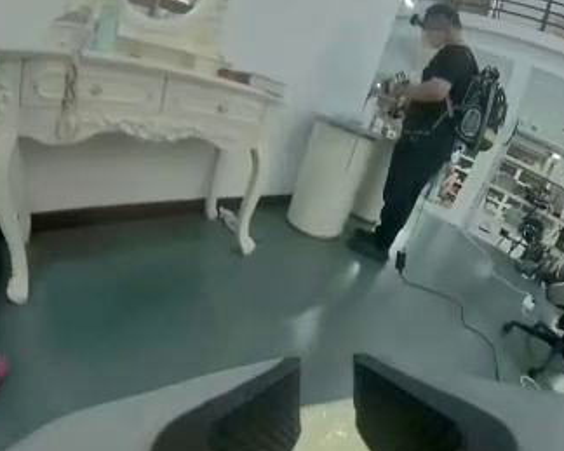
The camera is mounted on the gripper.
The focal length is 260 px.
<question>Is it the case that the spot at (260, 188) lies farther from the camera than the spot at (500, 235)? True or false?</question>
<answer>false</answer>
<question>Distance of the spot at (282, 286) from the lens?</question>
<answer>113.4 cm</answer>
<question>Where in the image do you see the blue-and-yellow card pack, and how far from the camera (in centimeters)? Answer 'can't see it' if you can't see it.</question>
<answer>can't see it</answer>
